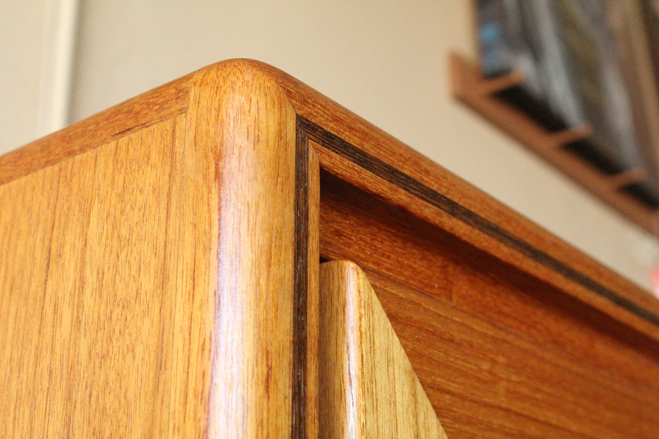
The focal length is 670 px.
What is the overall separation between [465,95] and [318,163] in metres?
0.99

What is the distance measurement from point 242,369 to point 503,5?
4.22ft

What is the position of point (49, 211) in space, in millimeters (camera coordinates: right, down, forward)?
(-146, -4, 349)

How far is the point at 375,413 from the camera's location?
31 centimetres

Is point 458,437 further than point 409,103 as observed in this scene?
No

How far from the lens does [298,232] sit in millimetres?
288

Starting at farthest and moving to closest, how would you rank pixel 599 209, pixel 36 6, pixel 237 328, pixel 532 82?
pixel 599 209
pixel 532 82
pixel 36 6
pixel 237 328

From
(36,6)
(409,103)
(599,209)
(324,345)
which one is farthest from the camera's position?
(599,209)

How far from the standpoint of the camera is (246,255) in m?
0.26

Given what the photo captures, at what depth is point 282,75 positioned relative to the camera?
0.99ft

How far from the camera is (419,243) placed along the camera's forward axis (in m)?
0.40

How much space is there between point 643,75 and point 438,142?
45.1 inches

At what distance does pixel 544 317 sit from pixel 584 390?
0.22 ft

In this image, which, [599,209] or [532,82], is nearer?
[532,82]

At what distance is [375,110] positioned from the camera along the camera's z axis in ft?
3.34

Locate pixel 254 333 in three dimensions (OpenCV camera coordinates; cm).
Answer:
(-3, 4, 25)

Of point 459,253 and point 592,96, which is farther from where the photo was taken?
point 592,96

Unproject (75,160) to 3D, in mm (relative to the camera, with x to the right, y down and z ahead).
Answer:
(-130, -30, 343)

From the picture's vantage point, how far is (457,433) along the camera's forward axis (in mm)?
371

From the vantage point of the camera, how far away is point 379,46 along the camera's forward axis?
42.5 inches

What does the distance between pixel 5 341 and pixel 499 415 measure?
0.29 m

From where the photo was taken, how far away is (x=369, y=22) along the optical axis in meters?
1.07

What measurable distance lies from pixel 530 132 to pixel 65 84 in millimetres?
1044
